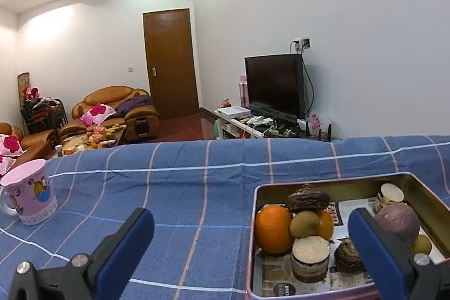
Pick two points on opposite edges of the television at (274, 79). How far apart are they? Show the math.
Physical size ≈ 48.8 cm
Opposite edges: (273, 55), (277, 118)
Apparent size = √((277 − 273)² + (118 − 55)²) = 63 px
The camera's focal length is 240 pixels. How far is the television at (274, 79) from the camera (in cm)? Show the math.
Depth = focal length × physical size ÷ apparent size = 240 × 48.8 ÷ 63 = 185.9 cm
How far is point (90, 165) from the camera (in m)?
0.35
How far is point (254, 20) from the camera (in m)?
2.11
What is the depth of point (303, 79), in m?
1.50
